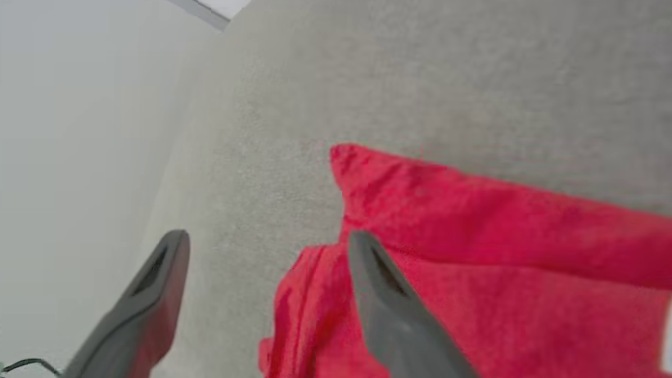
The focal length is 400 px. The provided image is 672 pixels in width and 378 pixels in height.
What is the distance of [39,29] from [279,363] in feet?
2.862

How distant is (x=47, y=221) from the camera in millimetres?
671

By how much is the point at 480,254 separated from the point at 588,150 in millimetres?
53

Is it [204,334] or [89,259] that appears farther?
[89,259]

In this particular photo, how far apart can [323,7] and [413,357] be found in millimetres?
345

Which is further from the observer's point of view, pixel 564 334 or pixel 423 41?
pixel 423 41

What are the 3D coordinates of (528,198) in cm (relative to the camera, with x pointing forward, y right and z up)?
(16.7, 7.2, -0.4)

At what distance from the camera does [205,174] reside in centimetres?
39.8

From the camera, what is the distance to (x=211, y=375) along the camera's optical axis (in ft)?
0.934

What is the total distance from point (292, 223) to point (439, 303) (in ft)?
0.407

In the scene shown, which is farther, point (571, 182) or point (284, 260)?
point (284, 260)

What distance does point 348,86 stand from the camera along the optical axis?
0.281 m

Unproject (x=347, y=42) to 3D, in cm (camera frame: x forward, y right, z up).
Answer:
(30.5, 0.7, 10.7)

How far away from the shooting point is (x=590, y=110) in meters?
0.169

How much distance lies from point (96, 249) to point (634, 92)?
32.78 inches

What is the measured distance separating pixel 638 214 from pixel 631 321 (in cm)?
3.4

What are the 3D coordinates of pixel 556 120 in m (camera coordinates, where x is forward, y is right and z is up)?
(0.176, 0.085, 0.027)

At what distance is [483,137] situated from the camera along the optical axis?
0.641 feet

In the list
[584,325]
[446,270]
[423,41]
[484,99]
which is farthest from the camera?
[423,41]

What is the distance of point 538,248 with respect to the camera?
0.160m

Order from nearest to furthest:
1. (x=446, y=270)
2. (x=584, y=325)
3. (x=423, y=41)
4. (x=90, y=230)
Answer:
1. (x=584, y=325)
2. (x=446, y=270)
3. (x=423, y=41)
4. (x=90, y=230)

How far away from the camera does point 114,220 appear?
0.747m

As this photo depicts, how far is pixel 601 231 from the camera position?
148 millimetres
